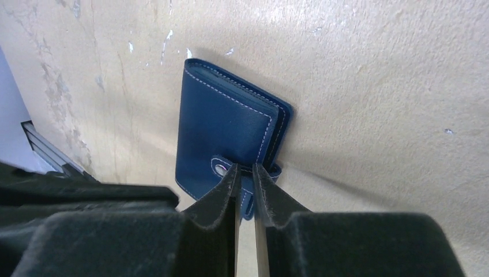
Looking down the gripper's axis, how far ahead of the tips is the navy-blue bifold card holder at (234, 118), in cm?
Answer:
2.2 cm
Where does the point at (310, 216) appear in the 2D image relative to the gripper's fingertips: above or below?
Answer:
Below
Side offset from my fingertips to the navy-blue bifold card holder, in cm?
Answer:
Left: 0.7 cm
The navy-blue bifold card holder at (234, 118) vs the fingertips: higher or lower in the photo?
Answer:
Higher
